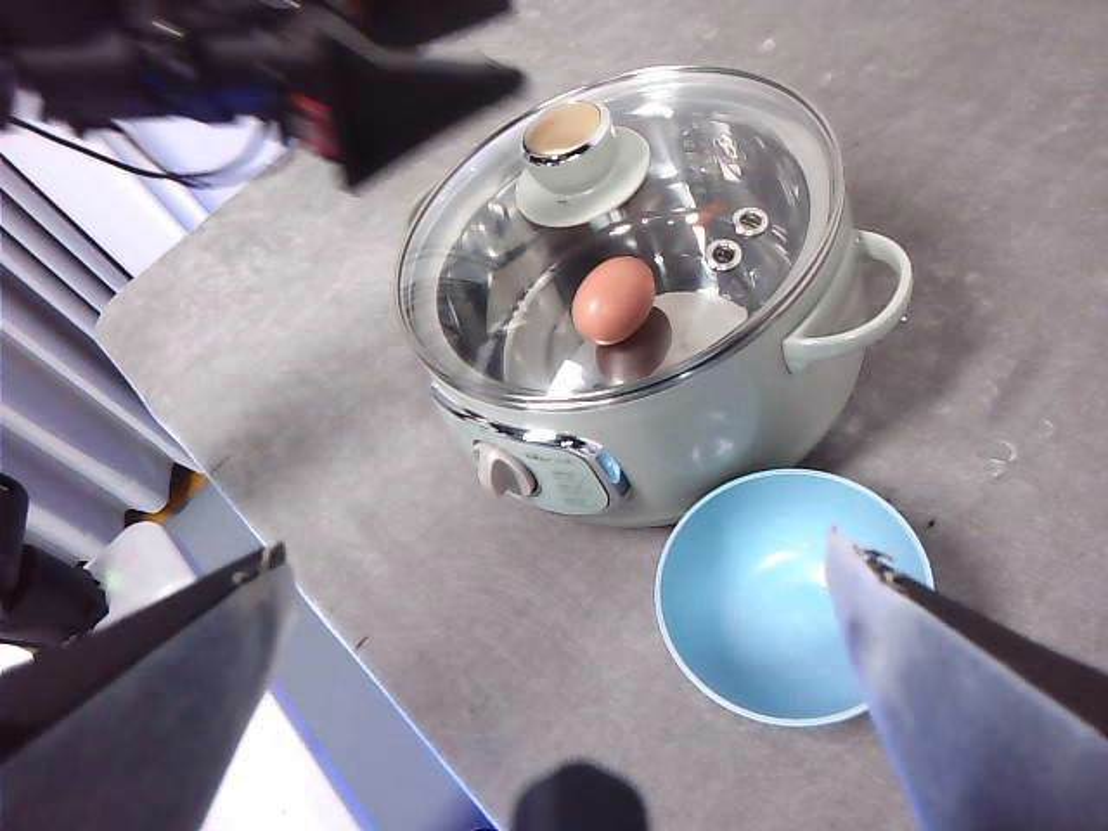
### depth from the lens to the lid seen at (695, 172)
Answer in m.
The lid seen at (695, 172) has a depth from the camera of 0.454 meters.

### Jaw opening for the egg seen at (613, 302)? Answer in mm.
To grasp the egg seen at (613, 302), the gripper must open about 45 millimeters.

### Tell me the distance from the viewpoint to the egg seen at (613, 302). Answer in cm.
The z-distance from the camera to the egg seen at (613, 302) is 44.7 centimeters.

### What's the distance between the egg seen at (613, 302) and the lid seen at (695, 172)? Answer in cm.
The actual distance between the egg seen at (613, 302) and the lid seen at (695, 172) is close to 9.0 centimeters.

